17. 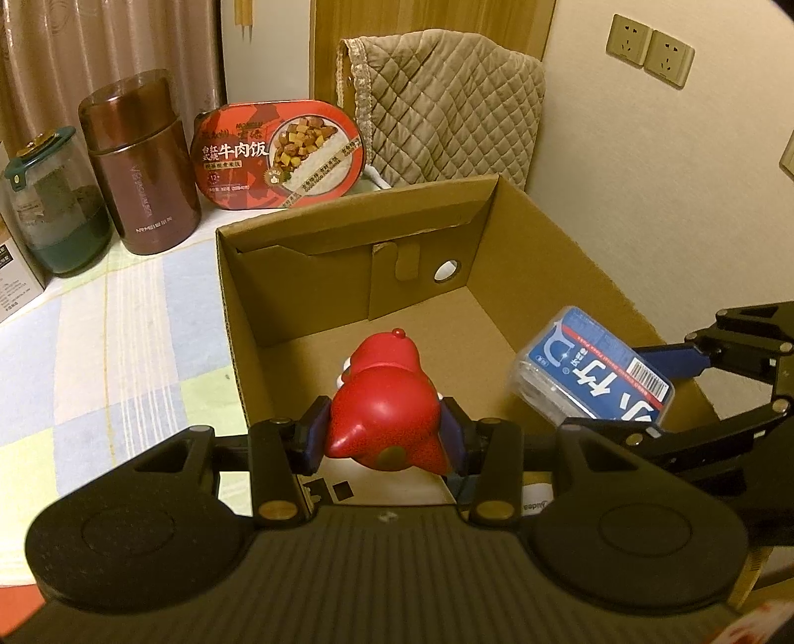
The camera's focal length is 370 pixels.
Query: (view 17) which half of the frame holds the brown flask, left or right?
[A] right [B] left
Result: B
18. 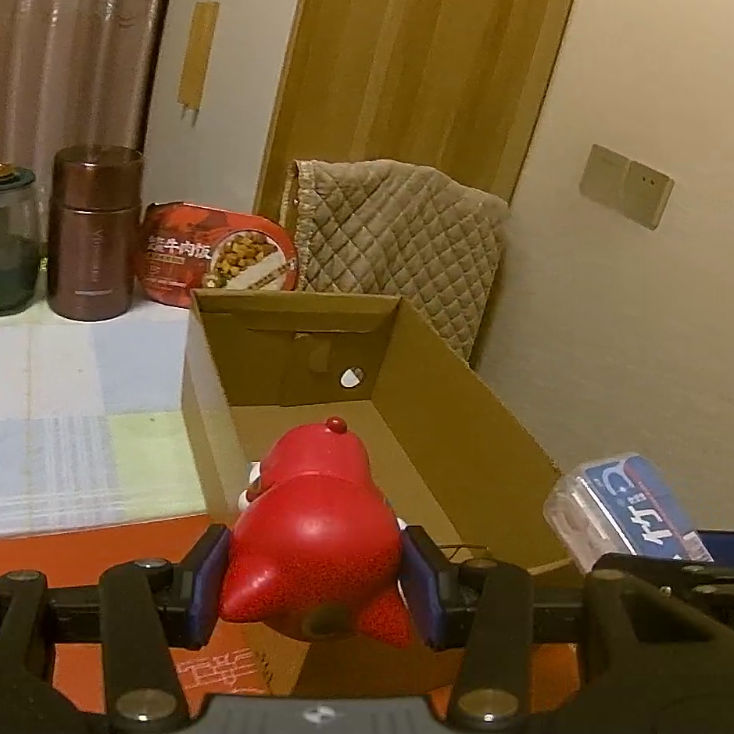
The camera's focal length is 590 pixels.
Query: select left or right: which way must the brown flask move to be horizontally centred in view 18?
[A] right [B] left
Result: A
